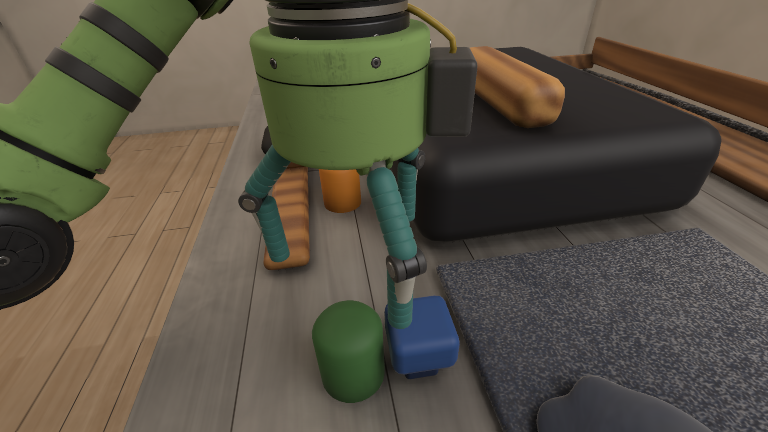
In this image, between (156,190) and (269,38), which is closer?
(269,38)

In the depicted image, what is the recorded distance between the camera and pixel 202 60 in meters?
2.504

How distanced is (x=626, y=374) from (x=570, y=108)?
0.999 feet

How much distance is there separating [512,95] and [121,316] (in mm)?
1505

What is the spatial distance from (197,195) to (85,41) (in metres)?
1.861

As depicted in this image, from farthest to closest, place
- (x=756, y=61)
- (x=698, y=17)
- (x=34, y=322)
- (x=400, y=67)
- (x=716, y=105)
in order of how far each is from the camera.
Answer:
(x=698, y=17), (x=756, y=61), (x=34, y=322), (x=716, y=105), (x=400, y=67)

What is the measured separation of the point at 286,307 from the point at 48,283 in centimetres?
19.8

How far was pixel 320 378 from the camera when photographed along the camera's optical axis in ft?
0.980

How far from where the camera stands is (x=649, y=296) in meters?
0.345

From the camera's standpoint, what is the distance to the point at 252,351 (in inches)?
12.65

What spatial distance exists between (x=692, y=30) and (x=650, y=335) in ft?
8.523

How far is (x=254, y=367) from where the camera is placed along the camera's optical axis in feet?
1.013

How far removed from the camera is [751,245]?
1.358ft

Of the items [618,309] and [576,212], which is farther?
[576,212]

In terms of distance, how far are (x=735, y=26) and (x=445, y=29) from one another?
259.6 cm

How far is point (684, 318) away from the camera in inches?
12.76

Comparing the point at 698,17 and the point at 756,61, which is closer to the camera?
the point at 756,61

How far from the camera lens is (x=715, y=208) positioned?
1.553 ft

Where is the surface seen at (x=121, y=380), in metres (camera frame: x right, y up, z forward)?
(-0.798, -0.500, 1.114)

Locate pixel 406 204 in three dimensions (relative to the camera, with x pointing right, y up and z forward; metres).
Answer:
(0.017, 0.009, 0.276)

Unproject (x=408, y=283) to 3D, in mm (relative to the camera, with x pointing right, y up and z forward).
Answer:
(12, -33, 179)

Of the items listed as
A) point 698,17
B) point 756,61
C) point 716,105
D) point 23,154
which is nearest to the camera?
point 23,154

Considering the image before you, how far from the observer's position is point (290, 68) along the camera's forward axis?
0.144 meters
